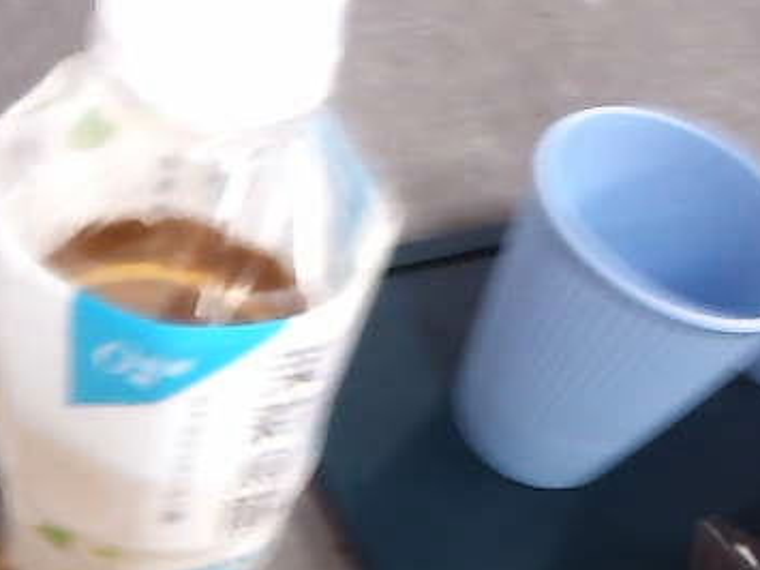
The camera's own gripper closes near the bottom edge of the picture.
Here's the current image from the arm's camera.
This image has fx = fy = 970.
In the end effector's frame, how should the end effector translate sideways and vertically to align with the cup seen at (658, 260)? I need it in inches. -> right by 4.0 in; down by 0.8 in
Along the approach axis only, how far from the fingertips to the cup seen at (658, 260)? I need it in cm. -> 19.9 cm
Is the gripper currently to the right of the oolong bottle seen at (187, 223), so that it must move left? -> yep
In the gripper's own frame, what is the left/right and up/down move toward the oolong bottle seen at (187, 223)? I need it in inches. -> left by 0.9 in; up by 1.5 in
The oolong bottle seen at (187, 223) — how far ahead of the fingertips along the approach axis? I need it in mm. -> 19 mm
